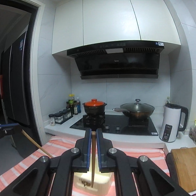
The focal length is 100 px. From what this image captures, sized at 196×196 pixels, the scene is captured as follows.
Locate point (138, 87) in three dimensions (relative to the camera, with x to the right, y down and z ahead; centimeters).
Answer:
(46.6, -11.9, 108.2)

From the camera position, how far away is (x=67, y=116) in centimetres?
106.0

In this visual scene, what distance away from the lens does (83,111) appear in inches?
52.57

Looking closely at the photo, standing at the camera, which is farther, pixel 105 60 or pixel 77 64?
pixel 77 64

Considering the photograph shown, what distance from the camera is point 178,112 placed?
47.7cm

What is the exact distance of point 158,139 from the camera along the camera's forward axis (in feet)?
1.89

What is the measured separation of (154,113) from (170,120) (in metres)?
0.59

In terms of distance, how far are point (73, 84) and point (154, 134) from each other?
1130mm

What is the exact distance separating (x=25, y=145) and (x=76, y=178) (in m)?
1.19

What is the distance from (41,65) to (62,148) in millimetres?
747

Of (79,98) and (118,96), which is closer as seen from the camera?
(118,96)

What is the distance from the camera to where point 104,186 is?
0.822ft

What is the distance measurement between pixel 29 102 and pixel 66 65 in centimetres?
66.1

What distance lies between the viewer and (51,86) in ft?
3.12

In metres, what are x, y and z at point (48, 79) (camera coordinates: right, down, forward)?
(-0.495, -0.188, 0.906)

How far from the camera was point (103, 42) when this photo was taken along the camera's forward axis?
76.1cm

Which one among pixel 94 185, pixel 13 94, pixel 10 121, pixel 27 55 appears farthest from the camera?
pixel 10 121

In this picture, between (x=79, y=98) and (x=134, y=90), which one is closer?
(x=134, y=90)

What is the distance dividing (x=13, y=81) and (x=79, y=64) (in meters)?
0.84

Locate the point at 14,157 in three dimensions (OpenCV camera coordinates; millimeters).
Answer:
(-1530, 1085, 1119)

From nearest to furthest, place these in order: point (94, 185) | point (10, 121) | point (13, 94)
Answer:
1. point (94, 185)
2. point (13, 94)
3. point (10, 121)

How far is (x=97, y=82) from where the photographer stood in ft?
4.02

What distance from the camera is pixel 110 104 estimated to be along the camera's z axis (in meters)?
1.22
